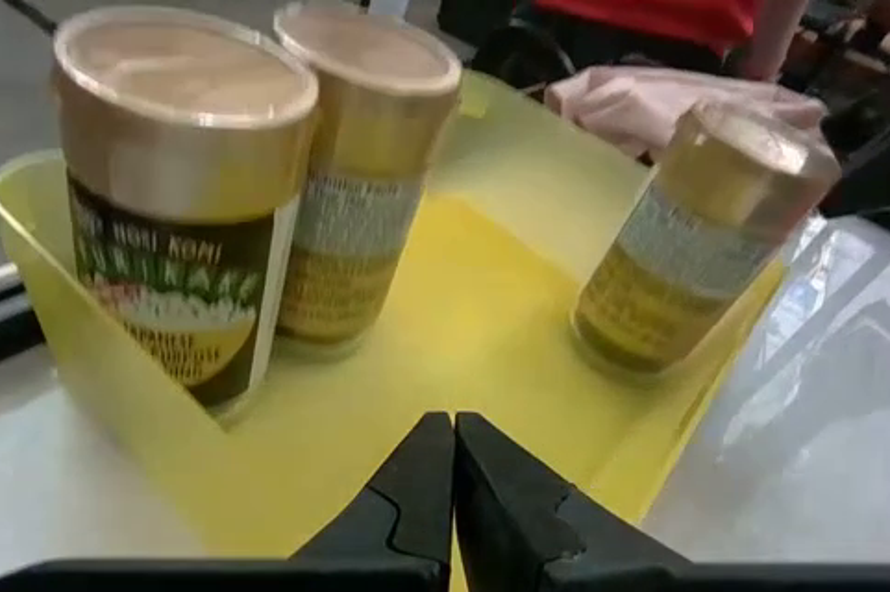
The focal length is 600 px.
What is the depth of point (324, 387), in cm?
22.5
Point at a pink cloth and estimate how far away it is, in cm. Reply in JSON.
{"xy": [626, 102], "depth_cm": 42.0}
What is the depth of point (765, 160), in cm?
20.2
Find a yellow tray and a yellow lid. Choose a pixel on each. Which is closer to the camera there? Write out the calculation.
Yellow tray: at (469, 350), depth ≈ 26.3 cm
Yellow lid: at (185, 67), depth ≈ 13.7 cm
Compare the depths: 13.7 < 26.3
Closer: yellow lid
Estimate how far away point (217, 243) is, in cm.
13.9
